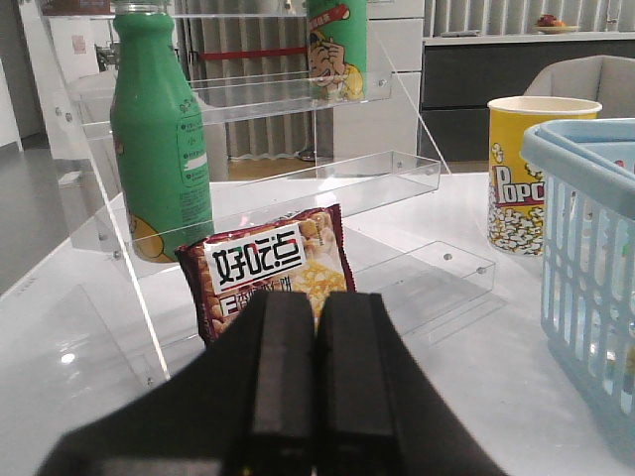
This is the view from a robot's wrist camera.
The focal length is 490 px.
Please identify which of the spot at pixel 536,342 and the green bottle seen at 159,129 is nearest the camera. green bottle seen at 159,129
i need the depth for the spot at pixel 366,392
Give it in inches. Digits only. 3.1
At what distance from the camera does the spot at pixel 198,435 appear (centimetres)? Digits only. 6.4
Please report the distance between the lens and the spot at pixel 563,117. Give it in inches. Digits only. 20.3
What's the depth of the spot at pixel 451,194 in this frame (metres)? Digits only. 0.826
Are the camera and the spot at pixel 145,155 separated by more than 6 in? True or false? true
